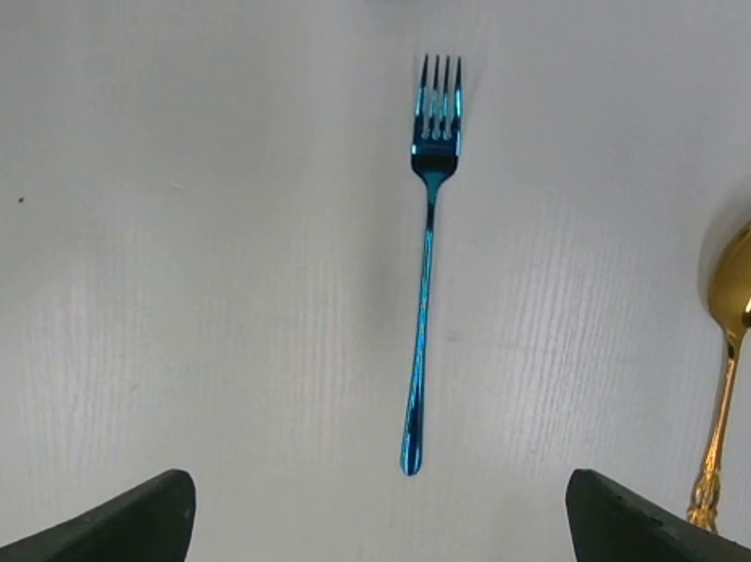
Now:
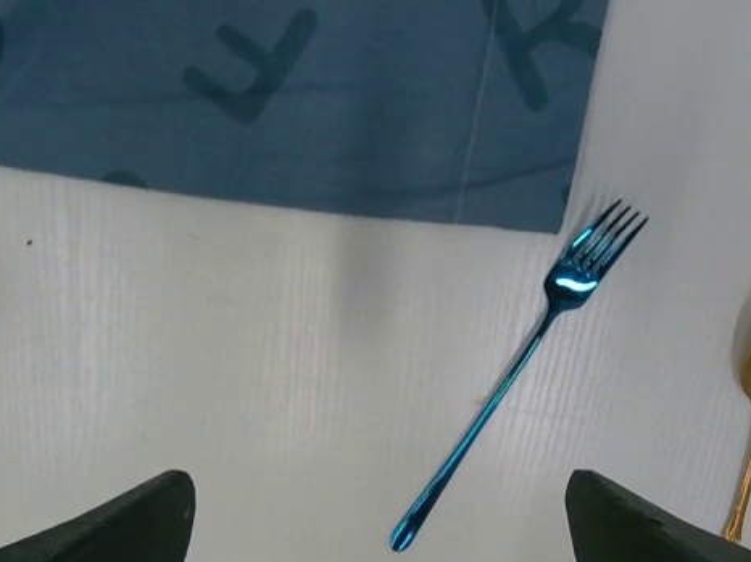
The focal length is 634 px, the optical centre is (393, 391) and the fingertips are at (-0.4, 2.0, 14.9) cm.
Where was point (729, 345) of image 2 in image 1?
[695, 267]
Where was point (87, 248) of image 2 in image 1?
[74, 199]
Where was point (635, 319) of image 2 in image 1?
[600, 245]
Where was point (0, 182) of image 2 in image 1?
out of view
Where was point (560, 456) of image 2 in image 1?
[535, 390]
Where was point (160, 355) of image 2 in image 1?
[145, 302]
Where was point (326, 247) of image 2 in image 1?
[290, 185]
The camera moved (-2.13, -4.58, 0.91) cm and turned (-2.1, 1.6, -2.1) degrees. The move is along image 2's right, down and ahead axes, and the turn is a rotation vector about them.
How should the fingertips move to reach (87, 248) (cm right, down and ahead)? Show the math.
Same point in image 1: (74, 199)
Lens distortion: small
Without the rotation = (74, 199) rotated by (2.1, -1.6, 2.1) degrees = (55, 158)
Shift in y = 158 - 248 = -90 px
Pixels from centre = 158 - 391 = -233 px
Depth = (focal length * move down - pixels from centre * move ahead) / shift = (634 * (-4.58) - (-233) * 0.91) / (-90) = (-2903.72 - (-212.03)) / (-90) = -2691.69 / (-90) = 29.9 cm
Right of the camera ≈ -14.6 cm
Down from the camera ≈ -6.8 cm
Offset = (right, down, depth) - fingertips = (-14.6, -6.8, 29.9) - (-0.4, 2.0, 14.9) = (-14.2, -8.8, 15.0) cm
Between the fingers? no
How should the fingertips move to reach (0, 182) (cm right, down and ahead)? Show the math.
Same point in image 1: out of view, so can't triangulate
Depth by eye ≈ 30.0 cm
Right of the camera ≈ -18.8 cm
Down from the camera ≈ -10.1 cm
Offset = (right, down, depth) - fingertips = (-18.8, -10.1, 30.0) - (-0.4, 2.0, 14.9) = (-18.4, -12.1, 15.1) cm
Between the fingers? no
